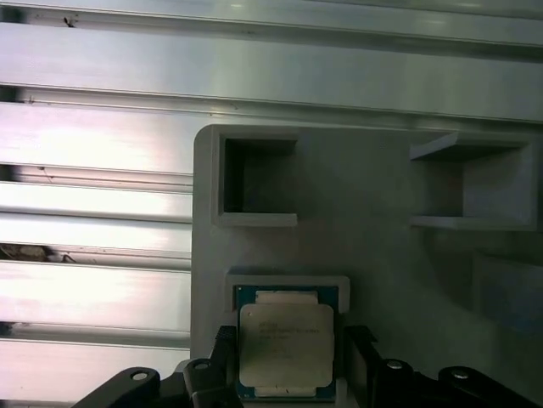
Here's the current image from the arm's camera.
**Question:** Please report the distance between the lens and the cpu @ (287, 343). I need it in mm. Tell me briefly.
**Answer:** Roughly 151 mm.

**Question:** Could you work out the distance between the cpu @ (287, 343) and point (532, 83) (mm)? Tell me briefly.
**Answer:** Estimated: 182 mm.

**Question:** Estimate depth: point (209, 204). I need it in mm. Tell me briefly.
**Answer:** 164 mm from the camera.

**Question:** I'd like the distance from the camera to point (293, 348). I need it in mm. Tell me briefly.
**Answer:** Looks like 152 mm.

**Question:** What is the distance between the camera and point (225, 280) (mm)? Answer in a sentence.
**Answer:** It's 156 mm away.

